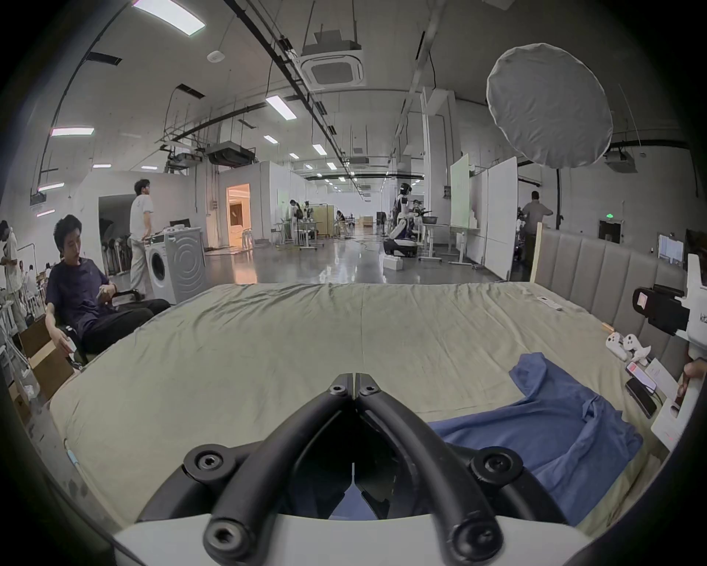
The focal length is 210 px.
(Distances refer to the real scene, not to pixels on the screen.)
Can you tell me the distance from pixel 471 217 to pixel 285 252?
14.677ft

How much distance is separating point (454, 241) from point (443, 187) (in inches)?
63.34

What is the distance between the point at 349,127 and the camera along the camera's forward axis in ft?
20.939

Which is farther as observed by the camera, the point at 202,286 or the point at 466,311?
the point at 202,286

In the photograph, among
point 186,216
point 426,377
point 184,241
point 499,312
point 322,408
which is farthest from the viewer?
point 186,216

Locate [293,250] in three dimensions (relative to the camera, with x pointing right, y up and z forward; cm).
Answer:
(-162.5, 89.6, 546.0)

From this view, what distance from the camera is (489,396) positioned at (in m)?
0.336

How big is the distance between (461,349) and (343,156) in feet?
27.542

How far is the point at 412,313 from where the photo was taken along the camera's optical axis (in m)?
0.730

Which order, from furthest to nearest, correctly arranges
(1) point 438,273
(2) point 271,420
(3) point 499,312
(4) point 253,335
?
(1) point 438,273 → (3) point 499,312 → (4) point 253,335 → (2) point 271,420

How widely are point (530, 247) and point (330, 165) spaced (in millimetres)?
7180

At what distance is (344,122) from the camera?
6.134 m

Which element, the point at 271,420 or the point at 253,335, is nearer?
the point at 271,420

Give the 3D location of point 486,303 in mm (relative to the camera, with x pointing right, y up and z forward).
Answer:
(571, -82, 787)

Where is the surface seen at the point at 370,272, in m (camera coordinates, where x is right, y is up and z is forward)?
(0.257, 0.172, 3.234)

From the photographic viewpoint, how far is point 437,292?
93.5 cm

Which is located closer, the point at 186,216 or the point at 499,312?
the point at 499,312

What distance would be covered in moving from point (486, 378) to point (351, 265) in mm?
3483

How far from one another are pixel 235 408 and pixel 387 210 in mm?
7559

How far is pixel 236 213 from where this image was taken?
660.4 centimetres

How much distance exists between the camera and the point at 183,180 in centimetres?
517.9

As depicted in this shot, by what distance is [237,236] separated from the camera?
22.059ft

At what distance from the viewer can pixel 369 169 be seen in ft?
23.978
